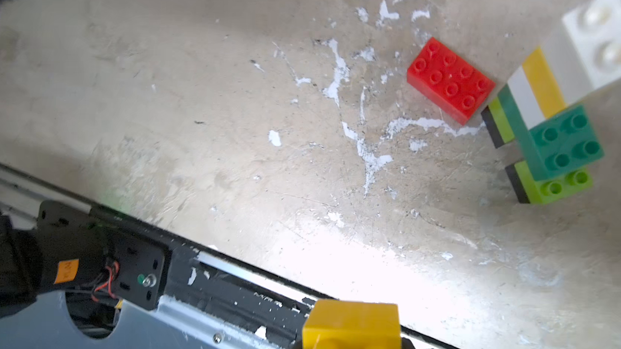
[request] Which side of the red lego brick near (x=455, y=86), left or right from the camera's view, is farther from the yellow brick near (x=351, y=331) for a hand to reach in?
1: right
2: left
[reply] 1
[request] If you average the pixel positions of the red lego brick near (x=455, y=86) and the yellow brick near (x=351, y=331), is the result to the left or right of the red lego brick near (x=455, y=86)?
1: left
2: right
[reply] 1
